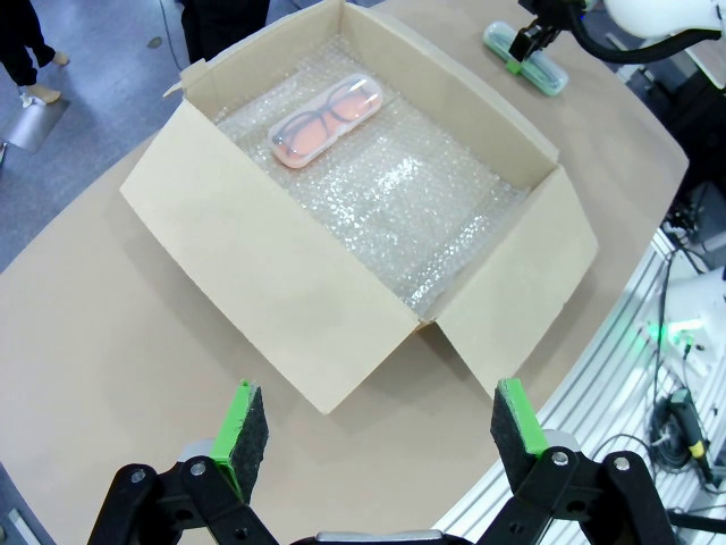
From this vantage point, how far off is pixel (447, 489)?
Approx. 41.6 cm

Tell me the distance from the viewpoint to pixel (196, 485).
Approx. 8.7 cm

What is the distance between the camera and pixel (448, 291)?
Approx. 41.0 cm

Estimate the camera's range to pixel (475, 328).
Approx. 37.2 cm

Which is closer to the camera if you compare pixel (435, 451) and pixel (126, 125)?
Pixel (435, 451)

